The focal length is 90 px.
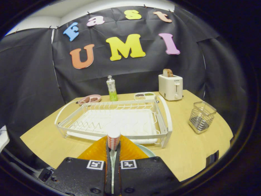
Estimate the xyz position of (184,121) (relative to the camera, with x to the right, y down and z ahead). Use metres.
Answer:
(0.245, 0.114, 0.334)

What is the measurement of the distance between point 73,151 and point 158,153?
0.893 feet

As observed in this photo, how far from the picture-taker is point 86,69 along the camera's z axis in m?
0.801

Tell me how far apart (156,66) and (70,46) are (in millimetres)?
968

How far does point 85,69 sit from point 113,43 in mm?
432

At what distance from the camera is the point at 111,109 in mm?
505

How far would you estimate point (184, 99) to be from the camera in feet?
1.888

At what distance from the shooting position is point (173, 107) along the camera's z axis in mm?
484

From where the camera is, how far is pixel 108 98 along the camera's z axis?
2.407ft

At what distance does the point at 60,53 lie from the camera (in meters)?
0.714

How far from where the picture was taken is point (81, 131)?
0.803 ft

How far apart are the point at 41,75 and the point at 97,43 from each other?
74.0 centimetres

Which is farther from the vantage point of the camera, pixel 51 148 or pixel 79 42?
pixel 79 42

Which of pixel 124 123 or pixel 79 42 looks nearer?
pixel 124 123

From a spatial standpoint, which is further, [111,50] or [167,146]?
[111,50]

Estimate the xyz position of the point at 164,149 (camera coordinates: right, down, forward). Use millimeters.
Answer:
(112, 171, 212)

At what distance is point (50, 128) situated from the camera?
335mm
